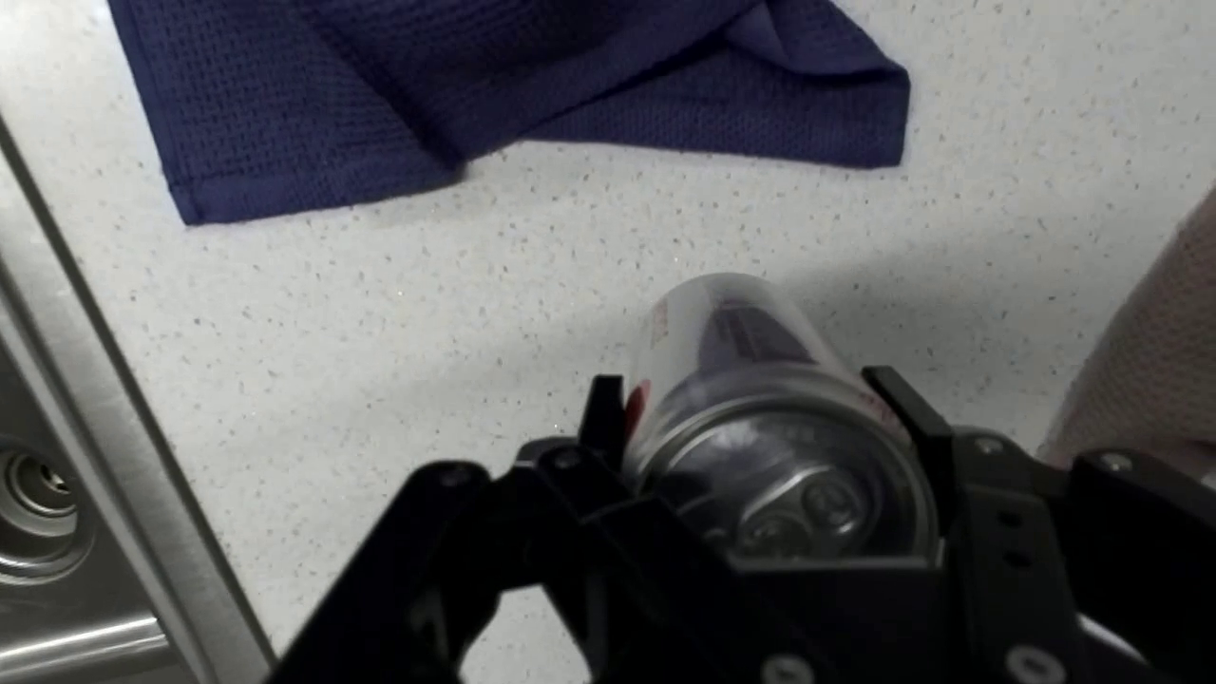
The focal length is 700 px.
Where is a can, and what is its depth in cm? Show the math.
Pixel: (770, 447)
Opposite edges: (627, 416), (896, 416)
Apparent size = 896 - 627 = 269 px
Actual size ≈ 5.1 cm
Depth = focal length * actual size / apparent size = 700 * 5.1 / 269 = 13.3 cm
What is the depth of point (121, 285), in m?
0.30
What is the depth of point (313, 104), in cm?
26.1
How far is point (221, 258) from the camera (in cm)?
29.3
